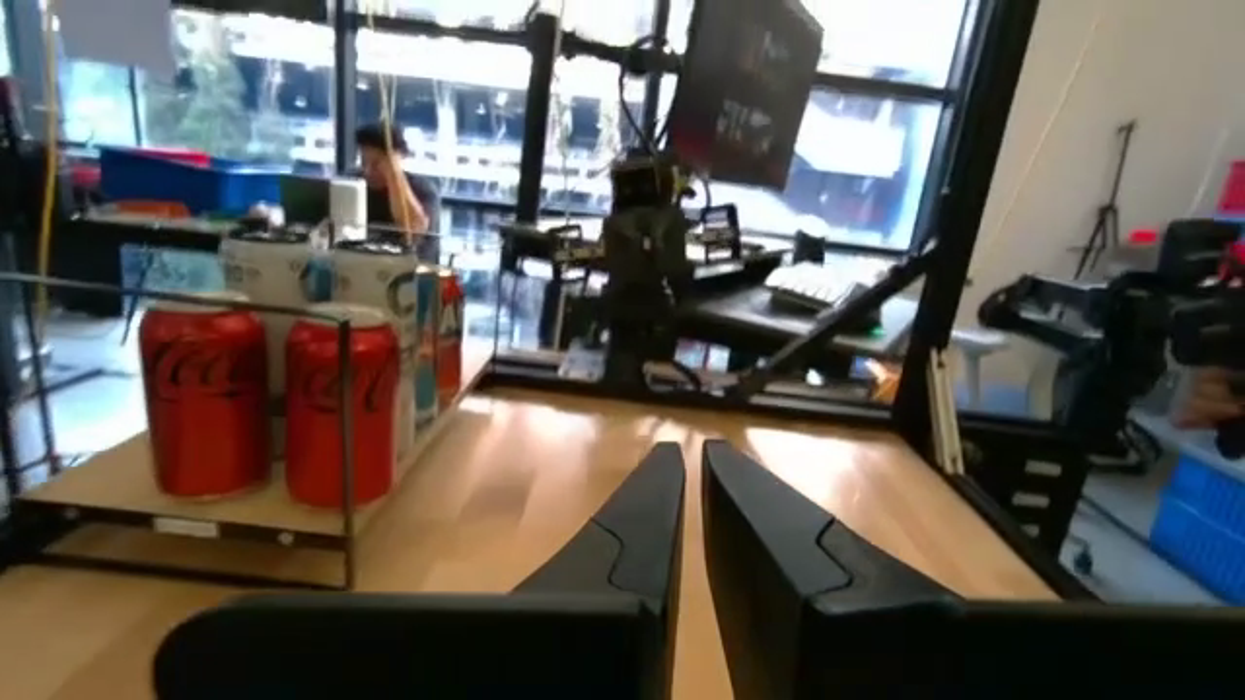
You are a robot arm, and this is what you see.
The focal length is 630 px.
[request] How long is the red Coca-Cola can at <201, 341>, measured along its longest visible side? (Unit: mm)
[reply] 116 mm
